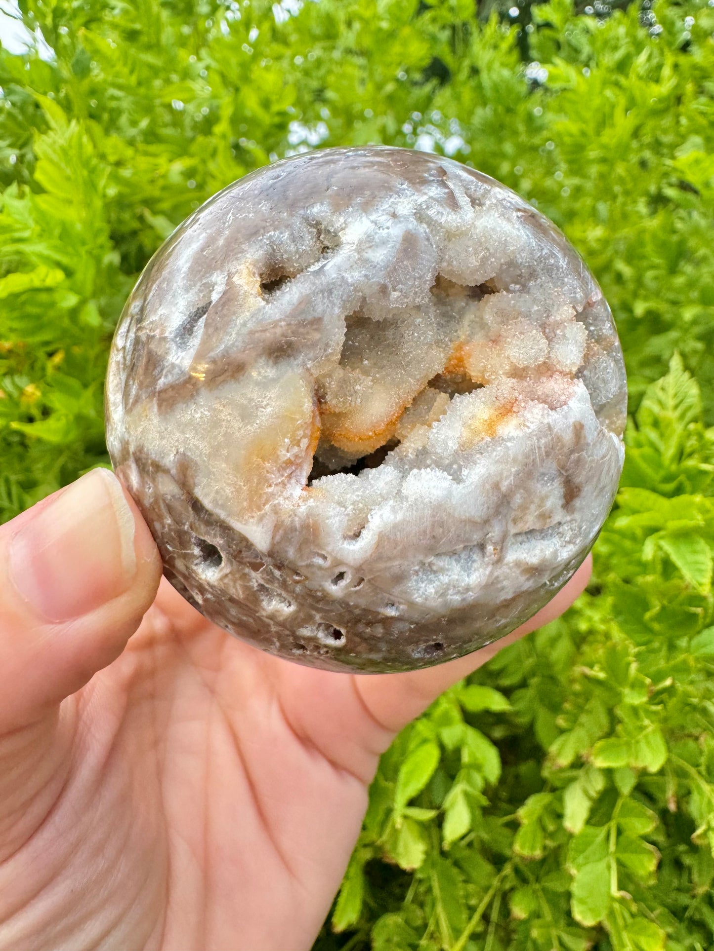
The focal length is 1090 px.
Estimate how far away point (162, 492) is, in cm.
14.4
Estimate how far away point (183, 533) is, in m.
0.145
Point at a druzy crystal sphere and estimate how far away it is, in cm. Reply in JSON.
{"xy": [369, 410], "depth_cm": 14.2}
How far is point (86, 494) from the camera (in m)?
0.146
